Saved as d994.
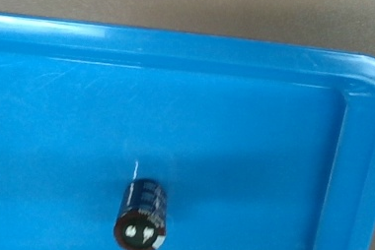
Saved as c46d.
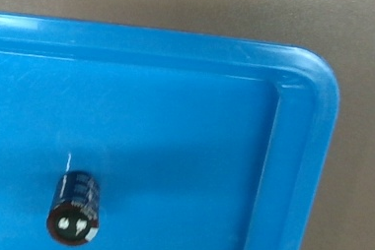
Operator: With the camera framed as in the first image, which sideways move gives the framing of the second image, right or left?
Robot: right
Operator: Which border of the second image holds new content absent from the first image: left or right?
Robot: right
